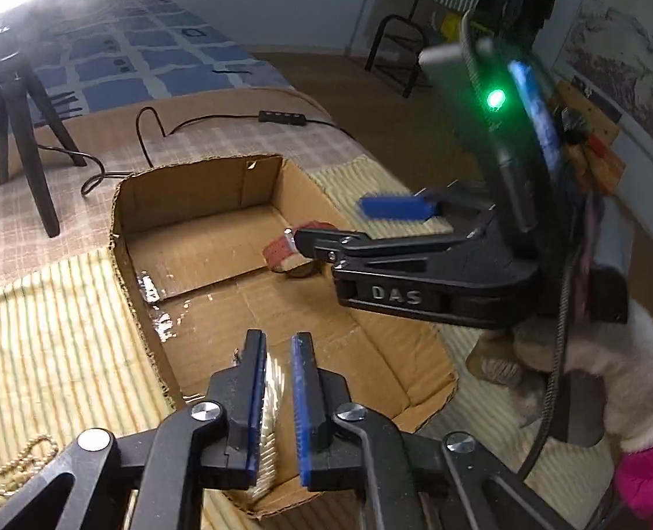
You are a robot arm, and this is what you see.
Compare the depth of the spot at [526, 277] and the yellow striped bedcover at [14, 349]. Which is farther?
yellow striped bedcover at [14, 349]
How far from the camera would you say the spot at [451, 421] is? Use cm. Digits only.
27.4
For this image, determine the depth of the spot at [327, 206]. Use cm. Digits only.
30.4
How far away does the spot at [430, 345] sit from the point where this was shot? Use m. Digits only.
0.249
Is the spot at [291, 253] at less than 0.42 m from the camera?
Yes
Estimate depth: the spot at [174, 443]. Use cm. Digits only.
6.2
